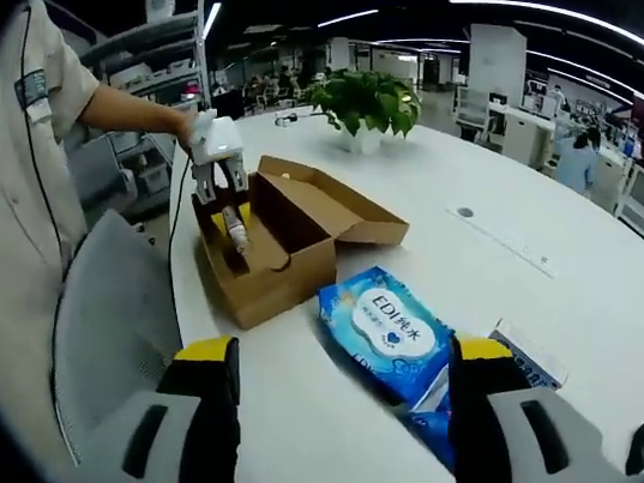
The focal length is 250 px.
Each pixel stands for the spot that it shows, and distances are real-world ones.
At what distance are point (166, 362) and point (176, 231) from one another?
0.325 metres

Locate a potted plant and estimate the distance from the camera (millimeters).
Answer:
[365,108], 681 millimeters

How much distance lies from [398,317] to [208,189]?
33.1 cm

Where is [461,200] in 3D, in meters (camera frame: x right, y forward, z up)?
(0.338, 0.544, 0.098)

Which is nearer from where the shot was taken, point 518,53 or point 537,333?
point 537,333

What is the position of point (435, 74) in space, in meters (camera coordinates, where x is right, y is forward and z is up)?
(2.702, 4.707, 4.058)

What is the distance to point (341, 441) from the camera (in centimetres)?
20.3

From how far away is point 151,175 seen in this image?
6.855ft

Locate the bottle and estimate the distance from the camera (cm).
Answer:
[236,231], 38.3 cm

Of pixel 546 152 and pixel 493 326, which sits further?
pixel 546 152

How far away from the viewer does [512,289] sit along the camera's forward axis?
1.063 feet

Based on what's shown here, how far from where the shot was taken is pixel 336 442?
202 millimetres

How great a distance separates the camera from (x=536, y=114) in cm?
306.5

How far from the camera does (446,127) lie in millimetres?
3767

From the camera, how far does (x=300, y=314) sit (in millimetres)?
342

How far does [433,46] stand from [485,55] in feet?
4.687

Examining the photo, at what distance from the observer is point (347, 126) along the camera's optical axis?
67.3 cm

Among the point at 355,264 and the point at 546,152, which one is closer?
the point at 355,264

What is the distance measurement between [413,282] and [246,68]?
678.5 cm
